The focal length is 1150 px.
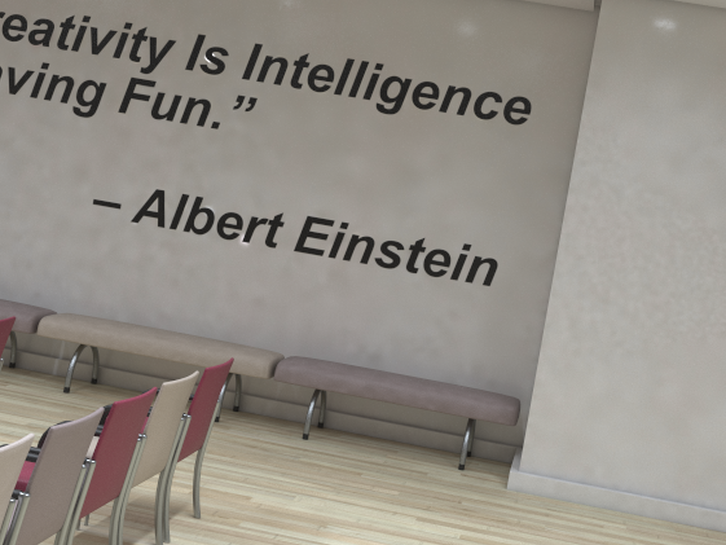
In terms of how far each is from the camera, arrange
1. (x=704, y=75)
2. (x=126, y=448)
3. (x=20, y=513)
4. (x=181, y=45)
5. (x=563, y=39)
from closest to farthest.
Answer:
(x=20, y=513), (x=126, y=448), (x=704, y=75), (x=563, y=39), (x=181, y=45)

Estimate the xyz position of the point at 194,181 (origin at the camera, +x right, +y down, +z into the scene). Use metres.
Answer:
(-1.32, -0.72, 9.22)

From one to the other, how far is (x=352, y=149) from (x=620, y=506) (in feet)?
11.1

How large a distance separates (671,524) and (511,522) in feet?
4.19

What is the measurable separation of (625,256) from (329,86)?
2.75 m

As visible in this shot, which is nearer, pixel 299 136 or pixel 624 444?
pixel 624 444

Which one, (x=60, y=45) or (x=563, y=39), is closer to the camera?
(x=563, y=39)

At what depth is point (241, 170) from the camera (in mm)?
9150

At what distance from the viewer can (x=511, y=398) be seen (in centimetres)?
852

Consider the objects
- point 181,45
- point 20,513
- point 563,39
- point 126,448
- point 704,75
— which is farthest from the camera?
point 181,45

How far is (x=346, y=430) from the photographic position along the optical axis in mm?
9018

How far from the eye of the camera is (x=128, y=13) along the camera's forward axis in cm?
927

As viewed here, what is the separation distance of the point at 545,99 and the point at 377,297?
201 cm

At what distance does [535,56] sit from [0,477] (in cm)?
591

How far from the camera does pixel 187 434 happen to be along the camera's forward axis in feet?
19.1

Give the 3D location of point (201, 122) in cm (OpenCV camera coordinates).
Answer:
(-127, -119, 920)

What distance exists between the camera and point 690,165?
25.1ft

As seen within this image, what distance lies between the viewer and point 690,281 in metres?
7.70

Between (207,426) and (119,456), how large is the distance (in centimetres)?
126

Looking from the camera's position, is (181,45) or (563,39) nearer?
(563,39)

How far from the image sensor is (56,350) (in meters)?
9.50

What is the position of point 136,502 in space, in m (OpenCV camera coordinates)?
(-1.22, 1.25, 6.39)

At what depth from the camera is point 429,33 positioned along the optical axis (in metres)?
8.82
